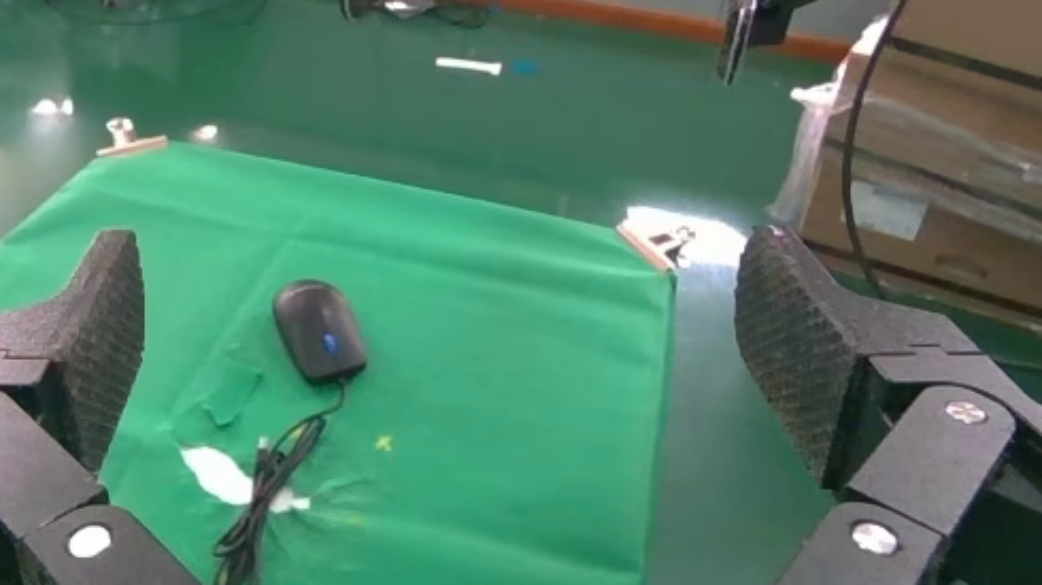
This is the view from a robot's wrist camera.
**How wide is the mouse from the gripper's point of view? (Unit: mm) Leave out the unit.**
60

**Estimate the camera's range to the mouse. (Unit: mm) Leave out the unit.**
698

